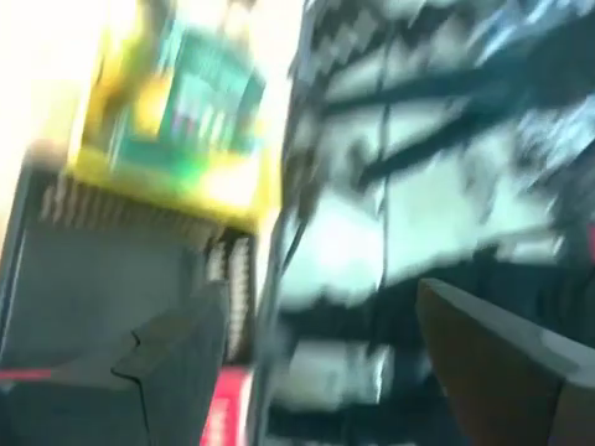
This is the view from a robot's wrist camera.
Find the depth of the point at (x=467, y=311). Answer: approximately 84mm
Of the point at (x=44, y=166) and the point at (x=285, y=226), which is a longer way from the camera? Answer: the point at (x=285, y=226)
Camera-to-point at (x=231, y=228) range? Answer: approximately 301mm
Estimate the camera's range to the point at (x=3, y=398). Answer: approximately 34mm
What's the camera depth reading for the point at (x=10, y=187)? Answer: approximately 235mm
how far is the point at (x=231, y=228) from the point at (x=10, y=187) in real life Answer: approximately 141mm
The point at (x=3, y=398) to the point at (x=44, y=166), how far? Answer: approximately 203mm
